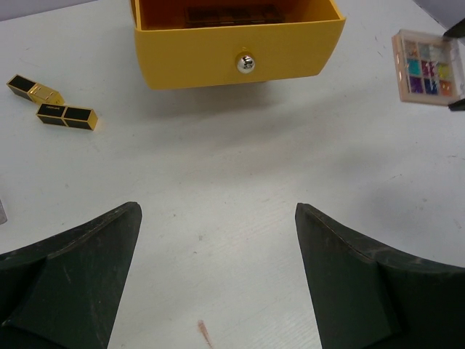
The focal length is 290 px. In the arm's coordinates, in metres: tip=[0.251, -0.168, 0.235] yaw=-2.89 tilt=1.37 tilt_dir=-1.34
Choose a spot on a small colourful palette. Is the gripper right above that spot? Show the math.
Small colourful palette: pixel (429, 63)
Going straight down, the gripper lands at: (203, 276)
Gap right in the picture ≈ 0.210 m
Gap up in the picture ≈ 0.179 m
Picture right, in the arm's axes = (cos(yaw), sin(yaw)) = (cos(-2.89), sin(-2.89)) = (-0.969, -0.249)
Picture up, in the arm's axes = (-sin(yaw), cos(yaw)) = (0.249, -0.969)
Move = gap right × picture right + gap up × picture up = 0.210 × (-0.969, -0.249) + 0.179 × (0.249, -0.969) = (-0.159, -0.226) m
New position = tip + move = (0.251, -0.168) + (-0.159, -0.226) = (0.092, -0.394) m
Distance to move = √((-0.159)² + (-0.226)²) = 0.276 m
Lined up (within 0.02 m)? 0.276 ≥ 0.02, so no
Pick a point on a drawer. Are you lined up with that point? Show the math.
Drawer: pixel (179, 56)
Going straight down, the gripper lands at: (203, 276)
Gap right in the picture ≈ -0.038 m
Gap up in the picture ≈ 0.188 m
Picture right, in the arm's axes = (cos(yaw), sin(yaw)) = (cos(-2.89), sin(-2.89)) = (-0.969, -0.249)
Picture up, in the arm's axes = (-sin(yaw), cos(yaw)) = (0.249, -0.969)
Move = gap right × picture right + gap up × picture up = -0.038 × (-0.969, -0.249) + 0.188 × (0.249, -0.969) = (0.084, -0.173) m
New position = tip + move = (0.251, -0.168) + (0.084, -0.173) = (0.335, -0.341) m
Distance to move = √(0.084² + (-0.173)²) = 0.192 m
Lined up (within 0.02 m)? 0.192 ≥ 0.02, so no
